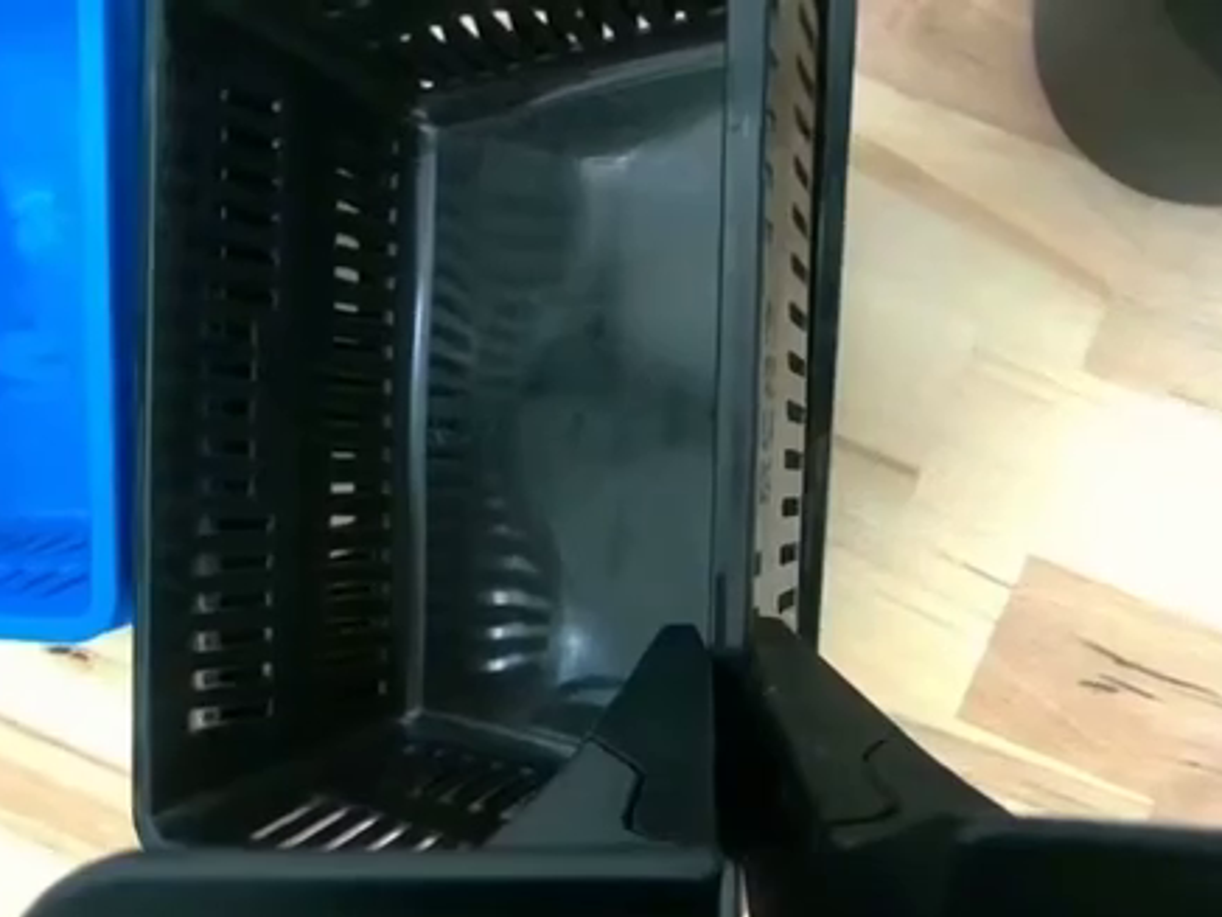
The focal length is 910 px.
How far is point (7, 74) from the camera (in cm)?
22.1
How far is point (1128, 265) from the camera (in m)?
0.211
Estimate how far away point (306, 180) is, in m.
0.183
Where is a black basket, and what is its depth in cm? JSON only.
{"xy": [500, 200], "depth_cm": 20.0}
